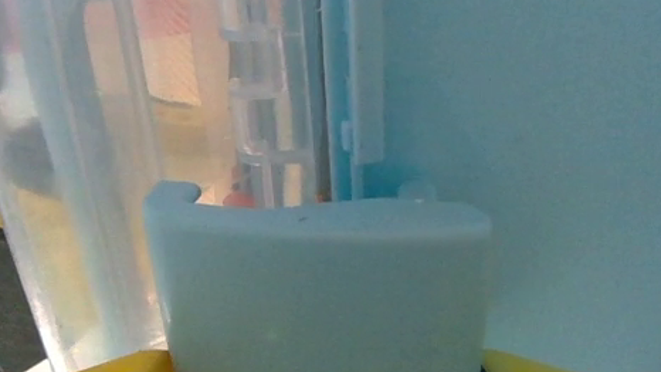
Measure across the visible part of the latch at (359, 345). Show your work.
True size ~ 4.5 cm
Endpoints: (167, 331), (479, 355)
Apparent size = sqrt((479 - 167)**2 + (355 - 331)**2) = 313 px
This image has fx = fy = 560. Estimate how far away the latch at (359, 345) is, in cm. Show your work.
Distance from the camera = focal length * true size / apparent size = 560 * 4.5 / 313 = 8.1 cm
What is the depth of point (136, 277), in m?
0.106
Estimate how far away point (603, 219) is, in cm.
8.9
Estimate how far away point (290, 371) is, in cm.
7.9
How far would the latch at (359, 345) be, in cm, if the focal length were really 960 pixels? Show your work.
Distance from the camera = focal length * true size / apparent size = 960 * 4.5 / 313 = 13.8 cm
